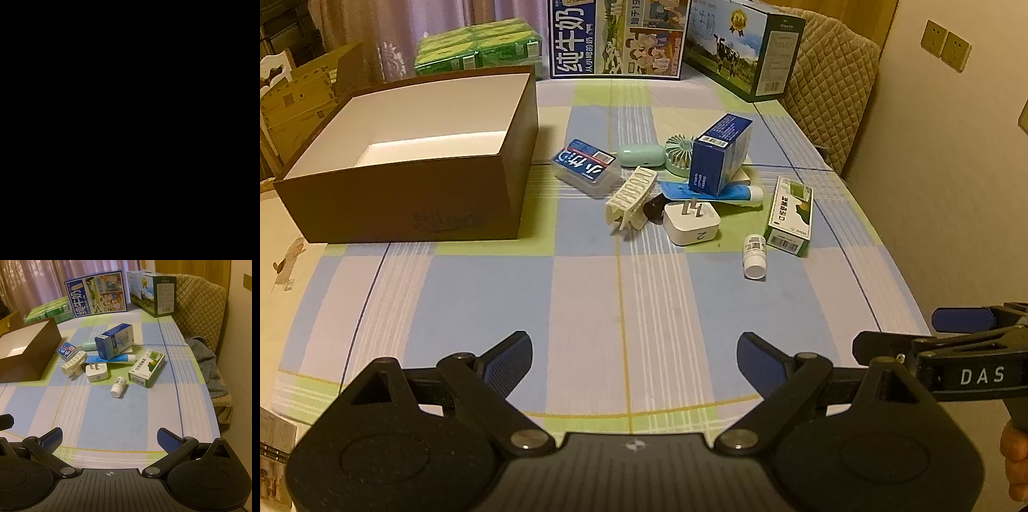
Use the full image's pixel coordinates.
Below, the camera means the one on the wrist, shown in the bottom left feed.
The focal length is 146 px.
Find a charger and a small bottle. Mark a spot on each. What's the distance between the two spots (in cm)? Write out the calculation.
Charger: at (96, 374), depth ≈ 38.4 cm
Small bottle: at (118, 387), depth ≈ 34.5 cm
Offset across the image ≈ 6.7 cm
Depth offset = 38.4 − 34.5 = 3.9 cm
Straight-line distance = √(offset across the image² + depth offset²) = √(6.7² + 3.9²) = 7.8 cm
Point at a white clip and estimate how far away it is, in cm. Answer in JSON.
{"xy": [74, 363], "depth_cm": 40.2}
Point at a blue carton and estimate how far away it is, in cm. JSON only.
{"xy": [114, 341], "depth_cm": 38.0}
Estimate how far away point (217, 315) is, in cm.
60.9
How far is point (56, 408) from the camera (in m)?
0.367
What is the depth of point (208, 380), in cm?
67.2
